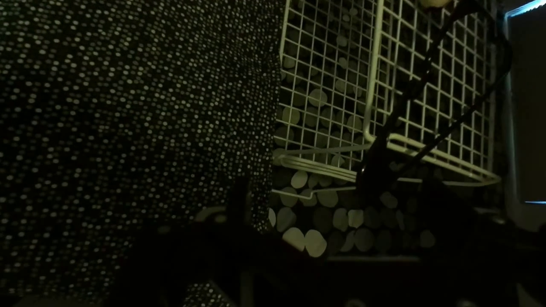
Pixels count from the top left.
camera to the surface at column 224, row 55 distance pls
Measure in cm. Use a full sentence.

Seen from the camera, the surface at column 224, row 55 lies at a depth of 41.7 cm.

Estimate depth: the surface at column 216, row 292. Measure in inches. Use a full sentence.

The range from the camera to the surface at column 216, row 292 is 15.1 in.

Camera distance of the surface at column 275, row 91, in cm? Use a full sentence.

The surface at column 275, row 91 lies at roughly 45.9 cm from the camera.

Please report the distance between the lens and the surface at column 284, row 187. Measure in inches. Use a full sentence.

The surface at column 284, row 187 is at a depth of 26.6 in.

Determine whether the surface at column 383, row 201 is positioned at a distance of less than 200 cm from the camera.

yes

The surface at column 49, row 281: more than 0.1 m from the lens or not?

yes

